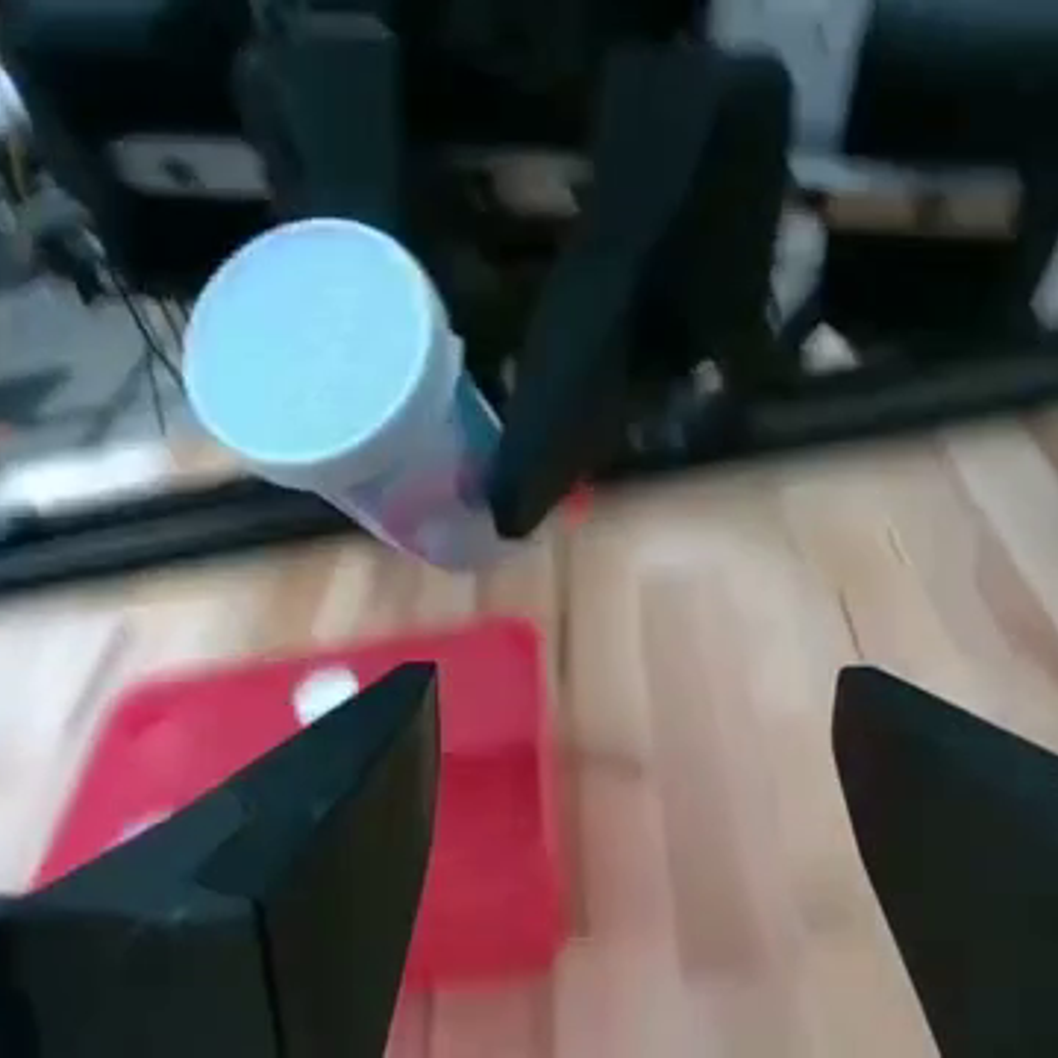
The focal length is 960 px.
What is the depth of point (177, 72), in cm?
16.9
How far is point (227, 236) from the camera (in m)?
0.20
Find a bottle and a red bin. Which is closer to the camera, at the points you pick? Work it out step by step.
Bottle: at (330, 374), depth ≈ 9.0 cm
Red bin: at (483, 809), depth ≈ 38.5 cm
Comparison: 9.0 < 38.5
Closer: bottle
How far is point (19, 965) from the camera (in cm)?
3.6
